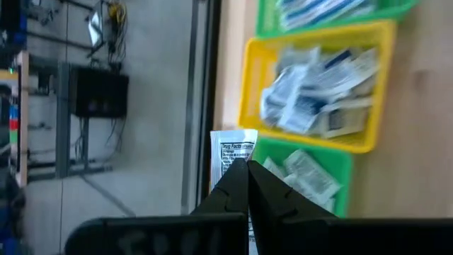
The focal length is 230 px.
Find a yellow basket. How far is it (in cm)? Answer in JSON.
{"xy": [369, 35], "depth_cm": 20.9}
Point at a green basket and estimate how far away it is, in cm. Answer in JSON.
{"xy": [334, 159], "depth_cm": 26.6}
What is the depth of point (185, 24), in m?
1.880
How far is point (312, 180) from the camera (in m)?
0.274
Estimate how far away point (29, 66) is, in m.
2.240
